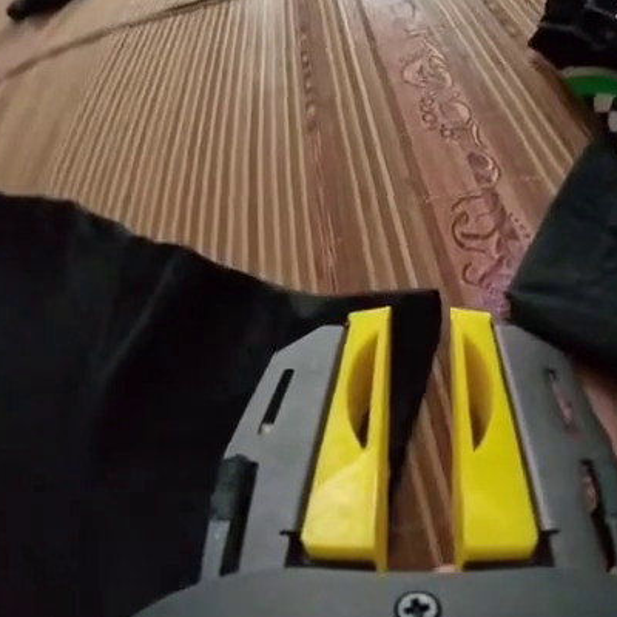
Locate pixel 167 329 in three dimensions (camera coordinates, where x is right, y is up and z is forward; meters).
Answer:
(-0.134, -0.021, 0.410)

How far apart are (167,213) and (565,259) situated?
1.394 ft

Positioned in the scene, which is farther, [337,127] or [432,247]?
[337,127]

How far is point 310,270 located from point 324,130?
0.607ft

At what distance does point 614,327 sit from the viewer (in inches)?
9.77

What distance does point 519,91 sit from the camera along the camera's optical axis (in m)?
0.411

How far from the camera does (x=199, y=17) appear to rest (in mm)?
763

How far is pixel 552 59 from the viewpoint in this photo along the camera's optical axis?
0.403 meters

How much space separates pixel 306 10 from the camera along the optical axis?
66.0 centimetres

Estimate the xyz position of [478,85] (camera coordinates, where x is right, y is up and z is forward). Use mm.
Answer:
(188, 257, 431)

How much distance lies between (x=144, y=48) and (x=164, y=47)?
5.5cm

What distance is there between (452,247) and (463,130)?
148mm

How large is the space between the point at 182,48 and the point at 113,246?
45.6 centimetres

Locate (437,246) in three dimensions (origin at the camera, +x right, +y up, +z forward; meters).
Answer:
(0.109, 0.053, 0.355)

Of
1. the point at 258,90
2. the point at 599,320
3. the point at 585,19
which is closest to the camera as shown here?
the point at 599,320

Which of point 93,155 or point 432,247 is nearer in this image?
point 432,247

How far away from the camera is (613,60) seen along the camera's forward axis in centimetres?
32.9

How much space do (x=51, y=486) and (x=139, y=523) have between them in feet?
0.353

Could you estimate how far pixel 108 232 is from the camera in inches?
19.07

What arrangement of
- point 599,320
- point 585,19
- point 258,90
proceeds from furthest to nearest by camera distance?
point 258,90 > point 585,19 > point 599,320

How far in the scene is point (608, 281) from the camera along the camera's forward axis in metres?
0.266

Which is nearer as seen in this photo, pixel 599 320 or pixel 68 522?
pixel 599 320

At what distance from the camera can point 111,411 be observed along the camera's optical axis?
1.285 feet
